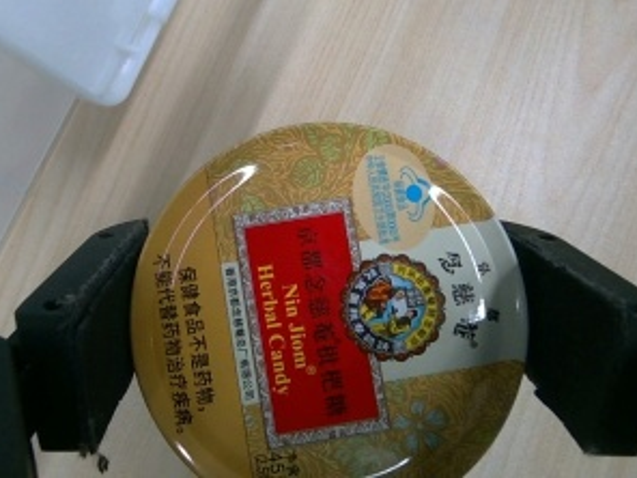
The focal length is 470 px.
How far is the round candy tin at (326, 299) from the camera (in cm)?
7.8
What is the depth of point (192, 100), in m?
0.164
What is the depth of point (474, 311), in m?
0.075
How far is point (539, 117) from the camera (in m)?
0.164
